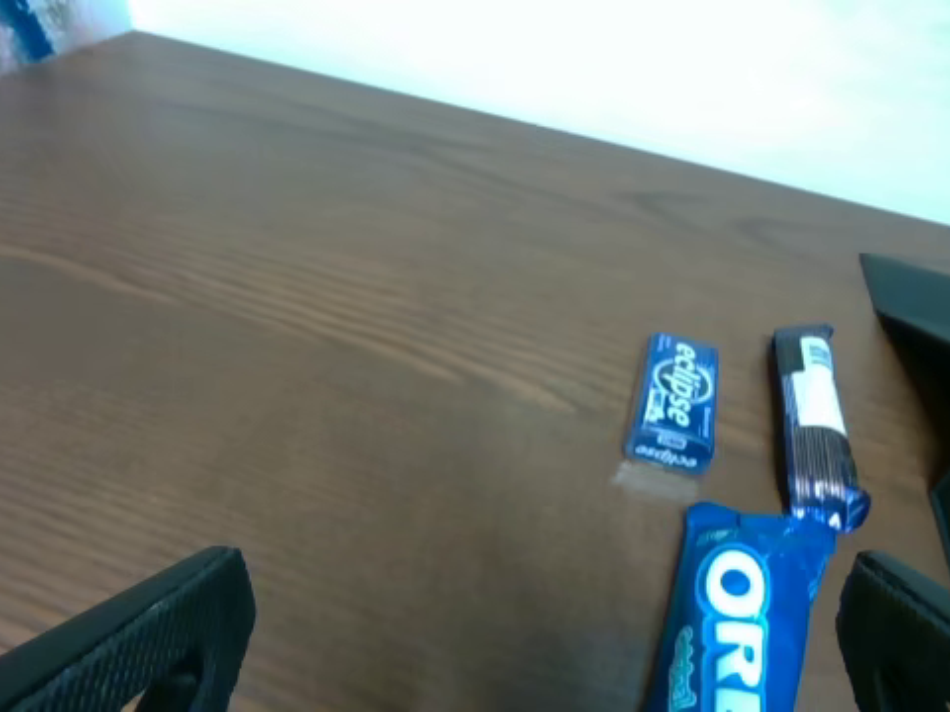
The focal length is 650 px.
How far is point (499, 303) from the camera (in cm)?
38.4
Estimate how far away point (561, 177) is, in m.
0.521
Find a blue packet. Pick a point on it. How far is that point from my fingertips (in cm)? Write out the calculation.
Where the fingertips would meet: at (535, 585), depth ~ 9.5 cm
Blue packet: at (727, 669), depth ~ 19.9 cm
Forward = object depth - fingertip depth = 19.9 - 9.5 = 10.4 cm
Right of the fingertips ~ 5.9 cm
Down from the fingertips ~ 6.3 cm
Distance = sqrt(forward**2 + right**2 + down**2) = sqrt(10.4**2 + 5.9**2 + 6.3**2) = 13.5 cm
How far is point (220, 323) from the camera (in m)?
0.336
